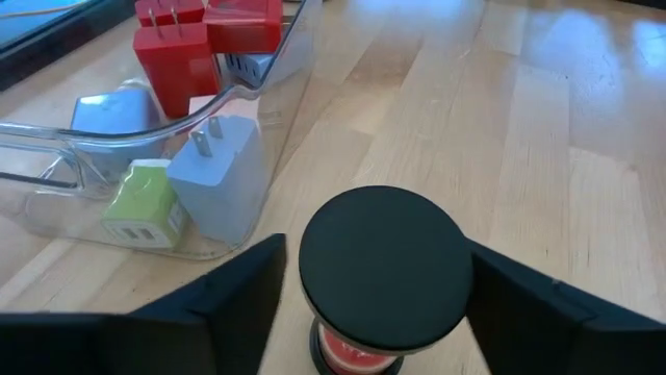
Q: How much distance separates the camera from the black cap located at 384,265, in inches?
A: 3.4
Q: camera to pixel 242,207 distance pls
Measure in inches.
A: 7.3
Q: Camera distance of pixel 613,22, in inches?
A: 15.2
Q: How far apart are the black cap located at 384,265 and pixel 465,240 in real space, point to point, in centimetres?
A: 2.4
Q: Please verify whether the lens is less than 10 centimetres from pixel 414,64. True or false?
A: false
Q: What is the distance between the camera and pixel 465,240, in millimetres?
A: 91
